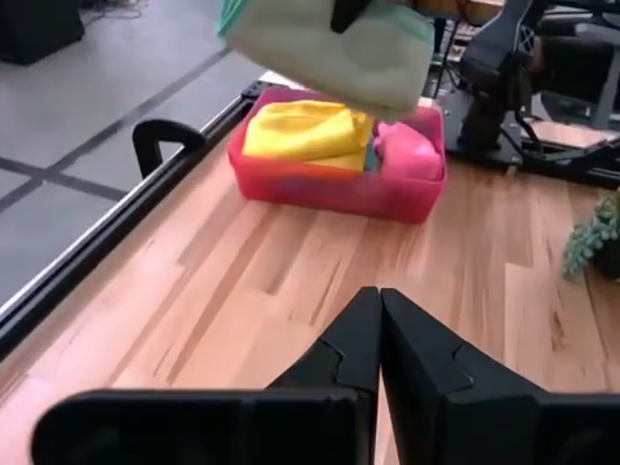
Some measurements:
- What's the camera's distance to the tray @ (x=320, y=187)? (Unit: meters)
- 0.479 meters
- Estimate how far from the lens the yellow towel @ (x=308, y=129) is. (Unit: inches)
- 19.2 inches
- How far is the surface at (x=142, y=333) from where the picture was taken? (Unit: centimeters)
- 38.2 centimeters
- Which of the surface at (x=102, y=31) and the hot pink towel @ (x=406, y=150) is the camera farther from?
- The surface at (x=102, y=31)
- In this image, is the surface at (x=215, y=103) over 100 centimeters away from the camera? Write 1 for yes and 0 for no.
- 1
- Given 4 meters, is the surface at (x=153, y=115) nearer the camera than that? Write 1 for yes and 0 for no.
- 1
